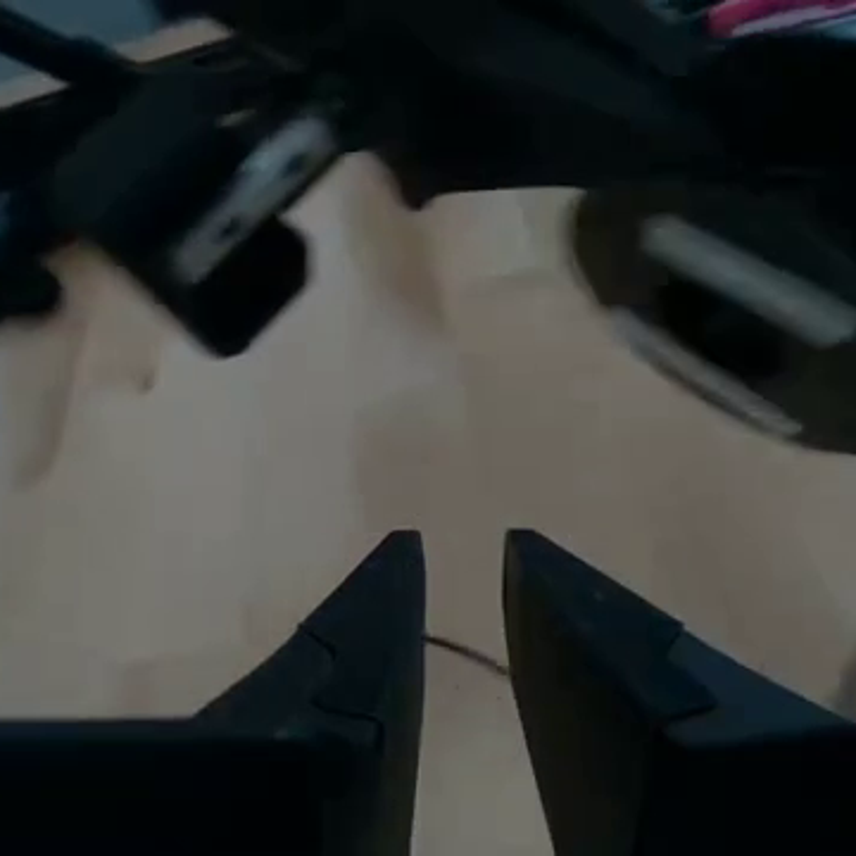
(1) how far left-right is the round spool at (745,307) relative to the hand
A rough figure will do.
Solution: Probably 5 cm to the right.
(2) Determine the vertical component, in the gripper camera image, of the round spool at (745,307)'s offset from the gripper's pointing line. A rough figure will do.
Solution: Around 3 cm up, I think.
